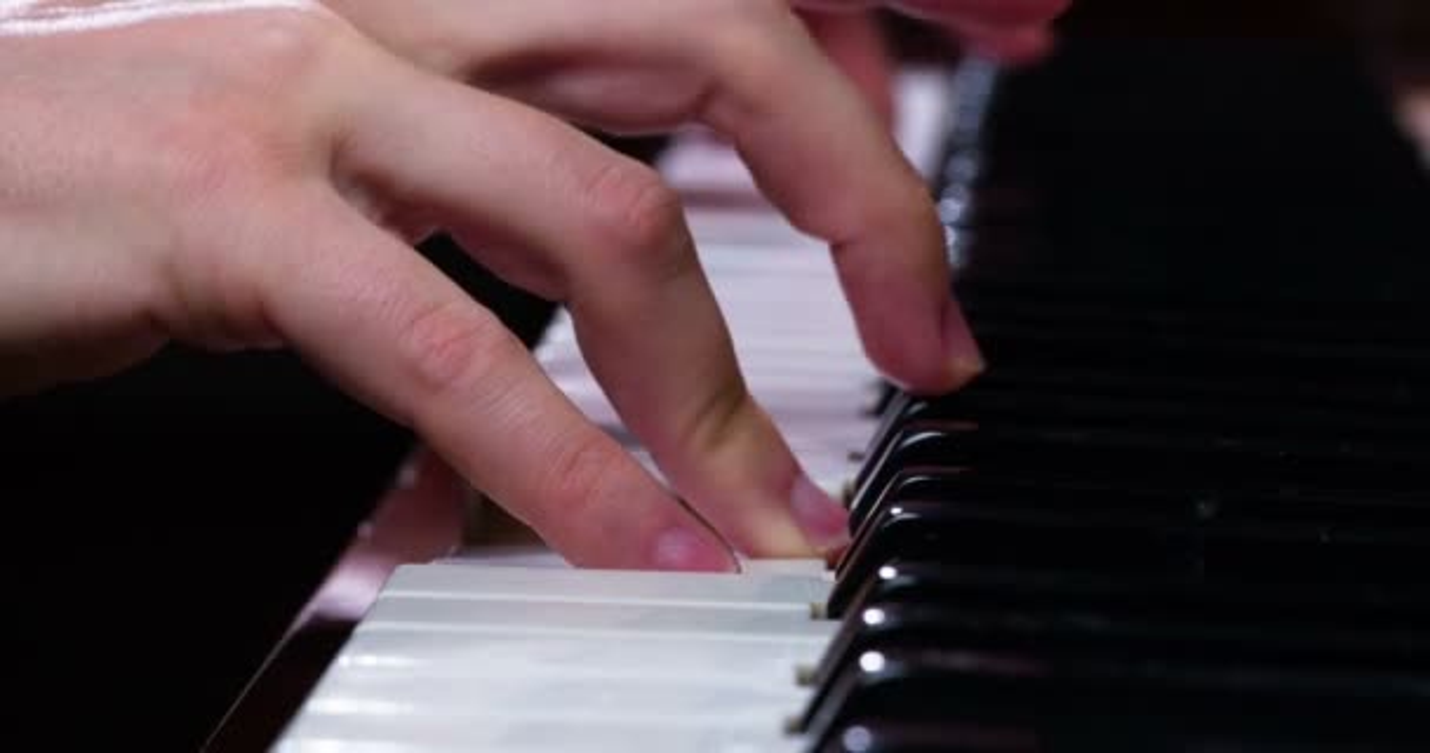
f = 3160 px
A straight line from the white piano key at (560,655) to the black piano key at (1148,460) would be 9 cm long.
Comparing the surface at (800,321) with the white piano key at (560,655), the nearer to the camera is the white piano key at (560,655).
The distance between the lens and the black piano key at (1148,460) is 37 cm.
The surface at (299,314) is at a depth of 35 cm.
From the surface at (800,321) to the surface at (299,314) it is 14 cm.
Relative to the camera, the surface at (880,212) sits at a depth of 40 cm.
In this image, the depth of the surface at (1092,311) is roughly 45 cm.
